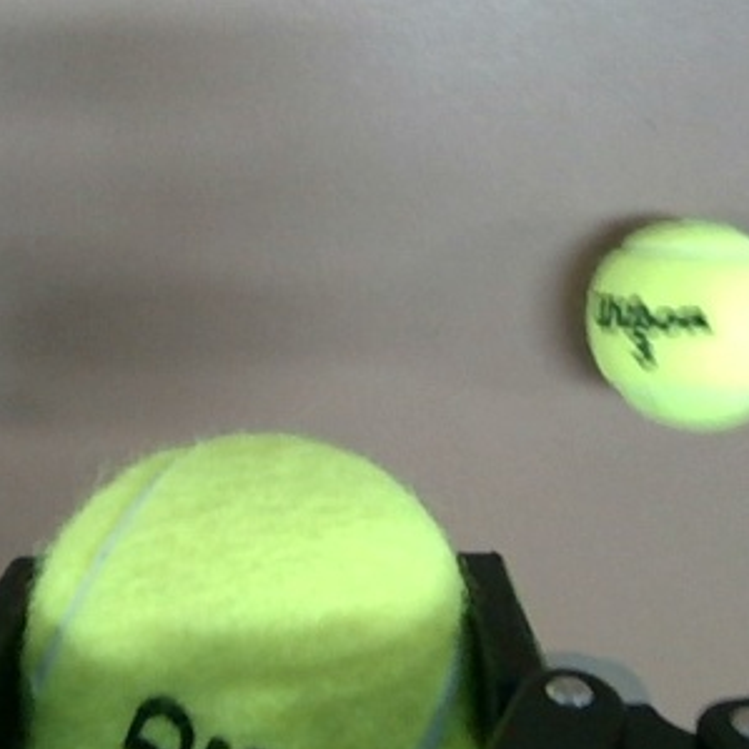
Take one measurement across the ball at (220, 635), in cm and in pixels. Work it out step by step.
Physical size ≈ 5.7 cm
Edge pixels: (23, 635), (467, 635)
Size in the image = 467 - 23 = 444 px
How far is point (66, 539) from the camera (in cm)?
12.6
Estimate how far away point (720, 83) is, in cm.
33.2
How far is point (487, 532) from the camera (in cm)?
36.9
